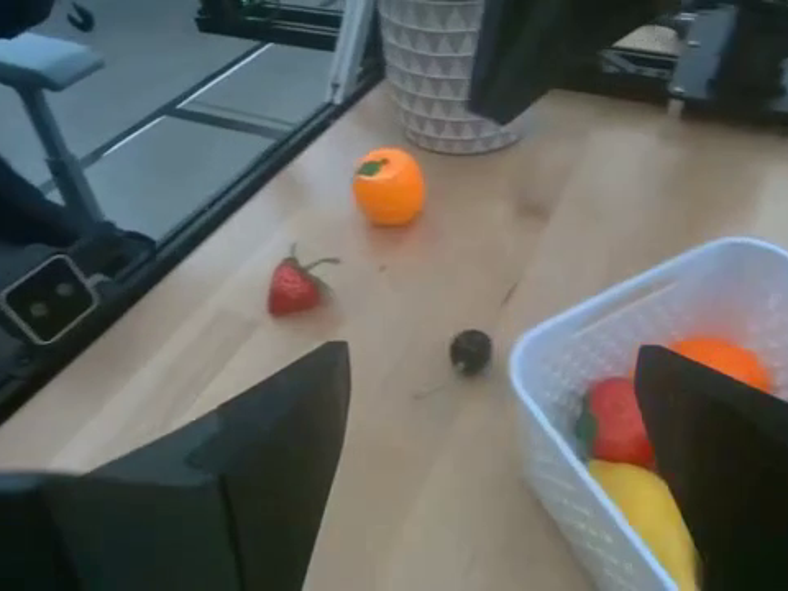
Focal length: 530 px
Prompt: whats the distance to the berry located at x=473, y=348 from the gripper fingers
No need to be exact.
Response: About 19 centimetres.

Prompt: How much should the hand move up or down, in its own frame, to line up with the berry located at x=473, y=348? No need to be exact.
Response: 8 centimetres down.

